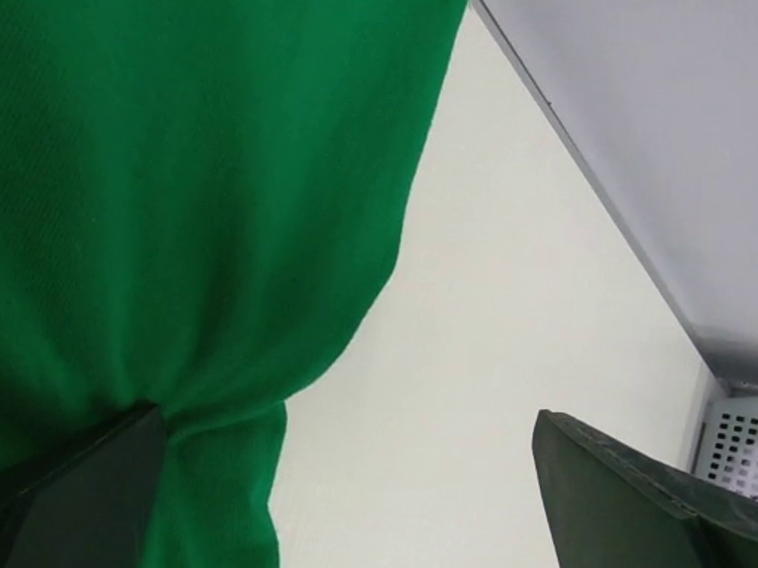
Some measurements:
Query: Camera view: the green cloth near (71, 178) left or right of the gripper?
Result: Relative to my fingers, the green cloth near (71, 178) is on my left.
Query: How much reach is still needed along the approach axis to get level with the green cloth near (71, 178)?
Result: Looking down the gripper's axis, the fingertips are behind the green cloth near (71, 178) by 11 mm.
